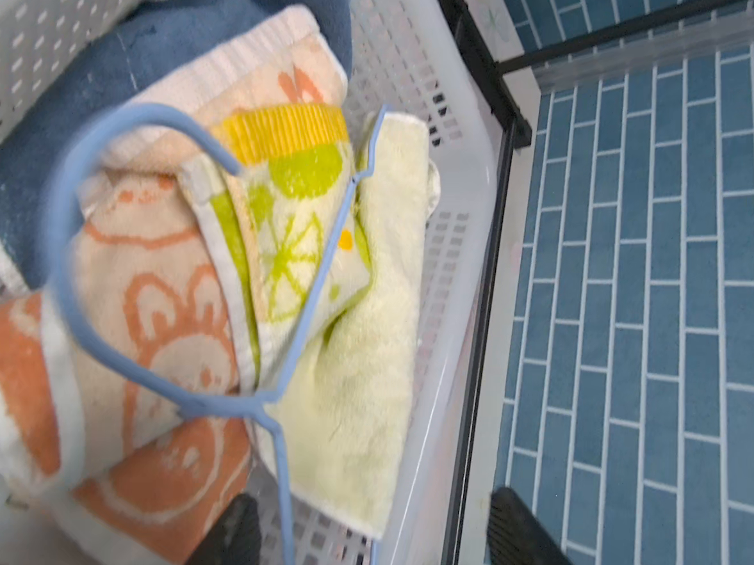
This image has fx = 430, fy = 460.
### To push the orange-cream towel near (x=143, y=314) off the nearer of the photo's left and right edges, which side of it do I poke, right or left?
Right

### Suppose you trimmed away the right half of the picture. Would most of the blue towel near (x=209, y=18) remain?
Yes

